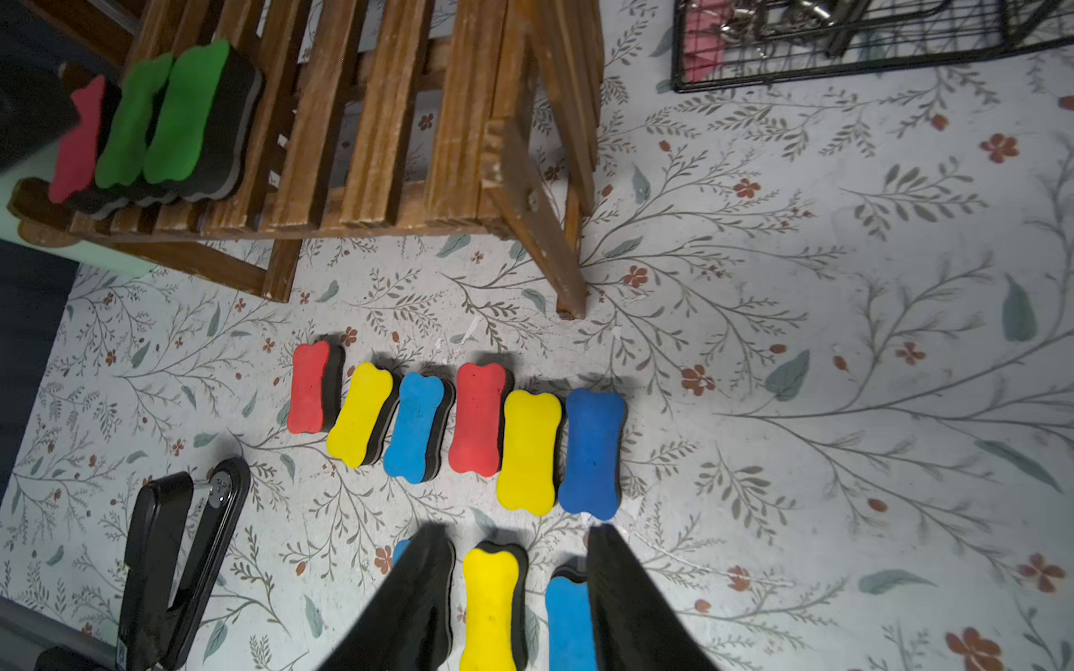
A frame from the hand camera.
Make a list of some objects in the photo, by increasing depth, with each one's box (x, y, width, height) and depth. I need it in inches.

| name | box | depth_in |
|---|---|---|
| green eraser | [143, 40, 87, 143] | 6.9 |
| wooden slatted rack | [9, 0, 595, 318] | 6.9 |
| green eraser | [95, 54, 78, 134] | 7.4 |
| blue eraser | [545, 575, 53, 96] | 8.4 |
| blue eraser | [558, 389, 68, 132] | 8.9 |
| yellow eraser | [459, 541, 69, 130] | 9.2 |
| yellow eraser | [497, 390, 65, 126] | 9.7 |
| red eraser | [448, 363, 63, 114] | 10.3 |
| blue eraser | [384, 372, 70, 112] | 10.6 |
| yellow eraser | [326, 362, 73, 106] | 11.3 |
| black stapler | [116, 457, 135, 214] | 11.5 |
| red eraser | [288, 341, 54, 93] | 11.9 |

